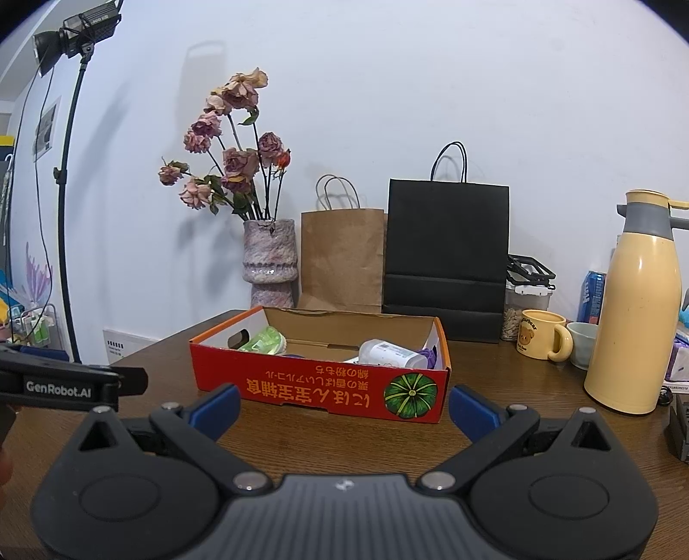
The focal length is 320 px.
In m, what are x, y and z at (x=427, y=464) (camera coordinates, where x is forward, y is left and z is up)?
(0.275, -0.078, -0.147)

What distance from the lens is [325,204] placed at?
0.76 m

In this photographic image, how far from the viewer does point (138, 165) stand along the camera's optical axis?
882mm

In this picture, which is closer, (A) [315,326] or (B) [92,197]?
(A) [315,326]

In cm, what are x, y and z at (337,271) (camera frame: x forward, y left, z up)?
(72.0, 1.9, 9.1)

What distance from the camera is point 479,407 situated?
0.10 m

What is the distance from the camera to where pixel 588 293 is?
2.002 feet

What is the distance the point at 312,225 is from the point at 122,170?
853 mm

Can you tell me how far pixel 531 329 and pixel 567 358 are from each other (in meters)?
0.10

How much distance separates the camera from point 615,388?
1.048ft

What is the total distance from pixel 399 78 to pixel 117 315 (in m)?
1.29

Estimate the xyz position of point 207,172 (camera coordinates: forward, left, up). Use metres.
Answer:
(0.819, 0.411, 0.410)

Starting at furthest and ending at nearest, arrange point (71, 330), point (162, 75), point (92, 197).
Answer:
1. point (92, 197)
2. point (162, 75)
3. point (71, 330)

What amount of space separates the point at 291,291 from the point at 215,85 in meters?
0.71

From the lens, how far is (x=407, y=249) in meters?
0.63

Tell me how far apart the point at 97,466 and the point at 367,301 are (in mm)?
670

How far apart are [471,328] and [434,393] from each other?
1.104 feet

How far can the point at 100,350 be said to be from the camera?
115.1 centimetres

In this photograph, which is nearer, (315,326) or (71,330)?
(315,326)

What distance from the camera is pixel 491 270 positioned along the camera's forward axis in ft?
1.94

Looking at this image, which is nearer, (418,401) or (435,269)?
(418,401)

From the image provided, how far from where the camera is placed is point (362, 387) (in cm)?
34.8

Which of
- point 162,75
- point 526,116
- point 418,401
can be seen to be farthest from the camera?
point 162,75
